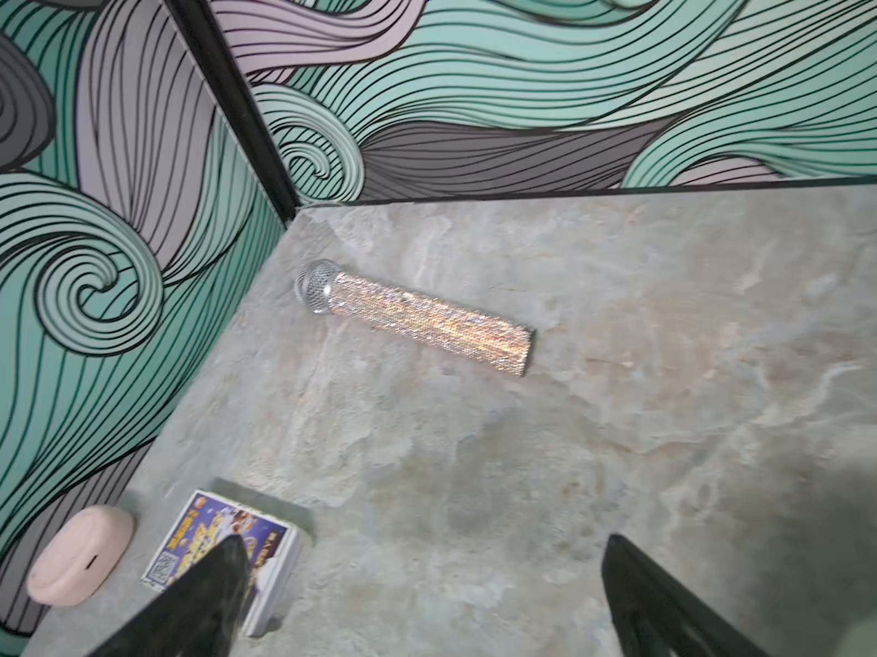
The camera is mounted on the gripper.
How far do I need to slide sideways to line up with the card box at pixel column 201, row 528?

Left: 14.8cm

How far do I need to slide sideways to line up with the case at pixel column 77, row 555?

Left: 23.0cm

Distance from the end of the fingers to the microphone at pixel column 419, row 315, please.

22.2cm

Homework: in the wrist camera image, how far above or below the gripper axis is the case at pixel column 77, row 555?

Down: 14.4cm

